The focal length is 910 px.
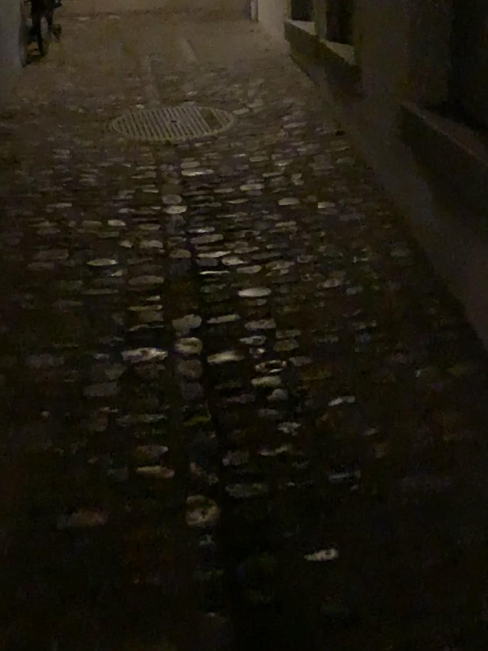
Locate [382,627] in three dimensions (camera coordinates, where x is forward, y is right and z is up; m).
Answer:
(1.68, 0.25, -0.55)

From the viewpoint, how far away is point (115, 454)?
220 centimetres

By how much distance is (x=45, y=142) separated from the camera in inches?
181

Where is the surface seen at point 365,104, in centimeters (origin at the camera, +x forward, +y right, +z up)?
(388, 52, 95)

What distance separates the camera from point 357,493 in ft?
6.62

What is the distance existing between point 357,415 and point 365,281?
781mm

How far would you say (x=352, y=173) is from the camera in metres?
3.97

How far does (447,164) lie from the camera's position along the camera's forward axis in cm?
275

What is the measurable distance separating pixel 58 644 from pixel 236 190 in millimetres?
2490

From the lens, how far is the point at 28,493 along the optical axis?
6.78ft

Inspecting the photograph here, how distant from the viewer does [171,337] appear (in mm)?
2727

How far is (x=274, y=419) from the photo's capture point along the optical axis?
231 cm

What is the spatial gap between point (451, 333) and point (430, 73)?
992mm

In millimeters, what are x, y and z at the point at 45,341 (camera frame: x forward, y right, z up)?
(2705, -581, -48)

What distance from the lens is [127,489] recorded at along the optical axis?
209cm
